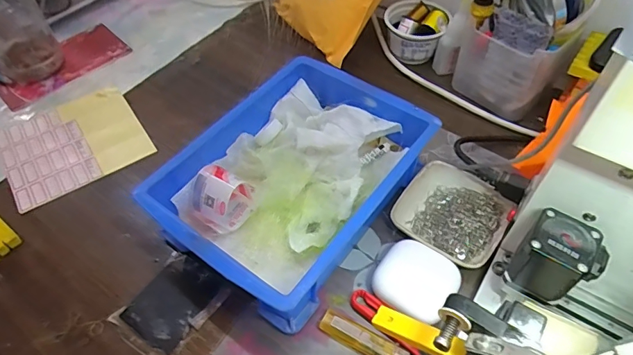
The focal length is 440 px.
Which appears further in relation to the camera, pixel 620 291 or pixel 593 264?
pixel 620 291

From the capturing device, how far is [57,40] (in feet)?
1.963

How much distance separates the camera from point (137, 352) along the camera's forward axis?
14.94 inches

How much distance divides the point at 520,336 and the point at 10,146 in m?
0.560

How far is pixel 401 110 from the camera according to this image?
444 mm

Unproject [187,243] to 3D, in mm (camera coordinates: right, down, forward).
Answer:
(-104, 53, 357)

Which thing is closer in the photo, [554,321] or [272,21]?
[554,321]

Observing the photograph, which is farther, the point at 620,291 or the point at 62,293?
the point at 62,293

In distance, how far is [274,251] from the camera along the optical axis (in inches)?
15.99

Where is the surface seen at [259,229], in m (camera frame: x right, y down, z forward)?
(-0.054, 0.049, 0.417)

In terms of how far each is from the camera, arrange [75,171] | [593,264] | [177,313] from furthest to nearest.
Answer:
[75,171] > [177,313] > [593,264]

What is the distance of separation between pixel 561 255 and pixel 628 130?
0.106 meters

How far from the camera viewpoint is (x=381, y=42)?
606 mm

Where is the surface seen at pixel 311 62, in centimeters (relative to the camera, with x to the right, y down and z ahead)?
(-0.6, -12.5, 47.8)

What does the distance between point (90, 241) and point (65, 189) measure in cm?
8.1

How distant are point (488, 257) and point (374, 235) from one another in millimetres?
107

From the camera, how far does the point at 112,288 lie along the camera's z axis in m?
0.419

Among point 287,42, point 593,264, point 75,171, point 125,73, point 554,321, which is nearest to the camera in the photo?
point 593,264

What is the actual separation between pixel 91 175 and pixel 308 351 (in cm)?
31.9

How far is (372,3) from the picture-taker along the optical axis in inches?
21.78

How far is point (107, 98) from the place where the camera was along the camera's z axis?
1.853ft

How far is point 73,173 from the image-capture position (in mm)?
507

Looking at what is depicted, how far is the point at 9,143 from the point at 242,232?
12.68 inches
